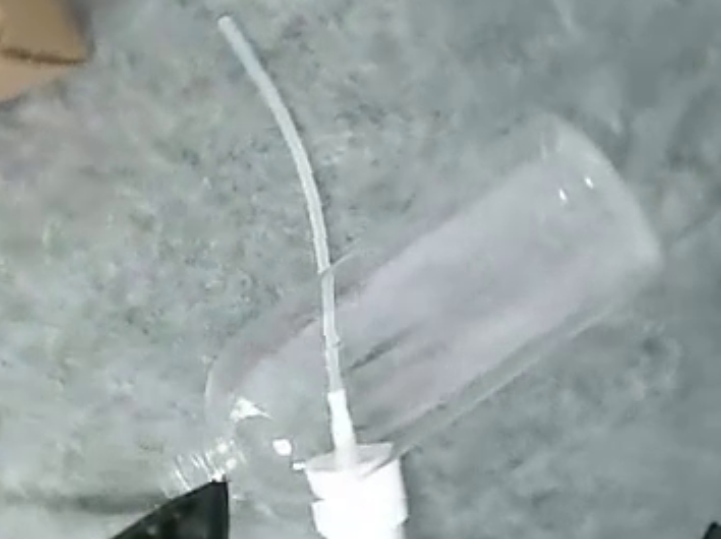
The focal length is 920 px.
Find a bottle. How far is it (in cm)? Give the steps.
Position in the image: (453, 306)
Opposite edges: (303, 503), (570, 126)
Apparent span = √((570 − 303)² + (503 − 126)²) = 462 px
Real span ≈ 11.6 cm
Distance from the camera = focal length × real span / apparent span = 920 × 11.6 / 462 = 23.1 cm
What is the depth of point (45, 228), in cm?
23.3
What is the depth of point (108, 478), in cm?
24.6
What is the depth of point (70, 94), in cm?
22.5
